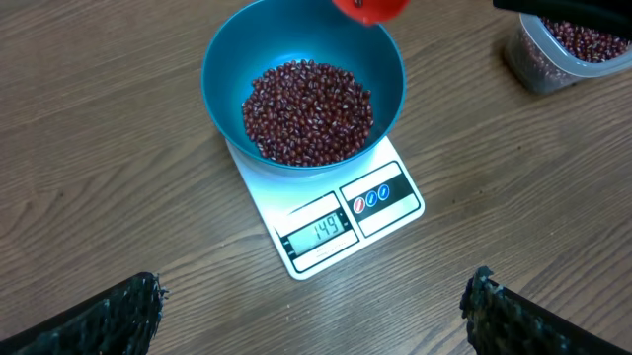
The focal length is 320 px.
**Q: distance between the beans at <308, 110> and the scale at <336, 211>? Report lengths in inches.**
4

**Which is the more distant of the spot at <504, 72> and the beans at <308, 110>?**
spot at <504, 72>

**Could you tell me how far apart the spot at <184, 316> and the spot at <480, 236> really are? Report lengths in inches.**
12

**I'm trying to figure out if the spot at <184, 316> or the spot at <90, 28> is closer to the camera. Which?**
spot at <184, 316>

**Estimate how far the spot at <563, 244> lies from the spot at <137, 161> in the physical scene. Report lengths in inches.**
18

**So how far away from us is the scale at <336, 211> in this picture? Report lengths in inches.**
13

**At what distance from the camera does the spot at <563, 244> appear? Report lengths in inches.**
13

